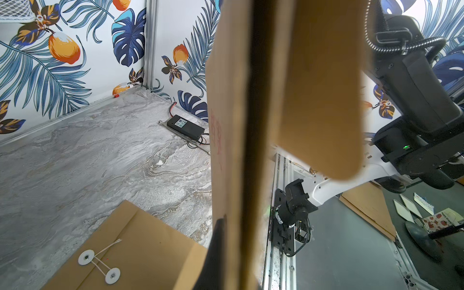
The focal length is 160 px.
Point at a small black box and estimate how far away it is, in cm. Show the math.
Position in the image: (177, 123)
Edges: (169, 119), (201, 135)
Size in pixels = √((201 − 169)² + (135 − 119)²) = 36 px
Actual size ≈ 14.0 cm
Depth = focal length × actual size ÷ size in pixels = 160 × 14.0 ÷ 36 = 62.2 cm
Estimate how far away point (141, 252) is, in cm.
35.6
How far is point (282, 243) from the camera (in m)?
0.484
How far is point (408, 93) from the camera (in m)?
0.237
